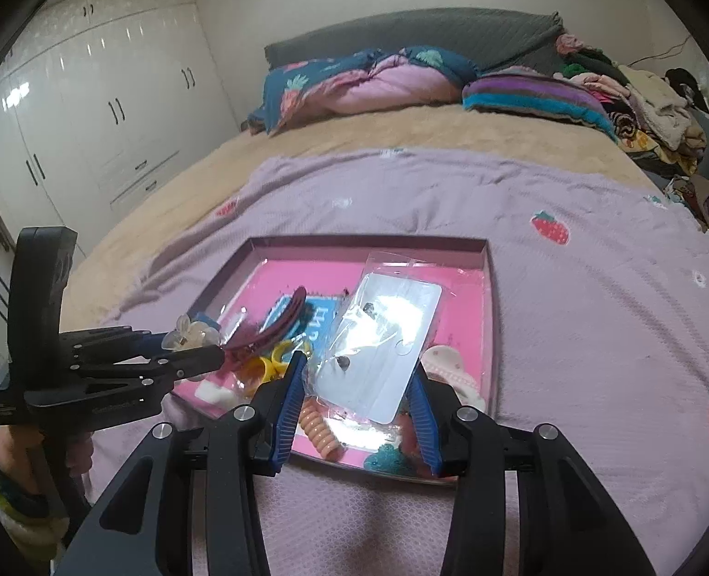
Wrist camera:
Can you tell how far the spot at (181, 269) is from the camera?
About 40.4 cm.
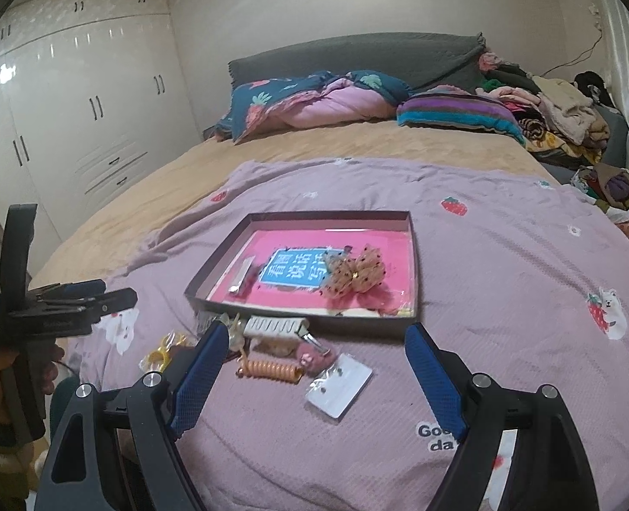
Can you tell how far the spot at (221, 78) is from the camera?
About 215.6 cm.
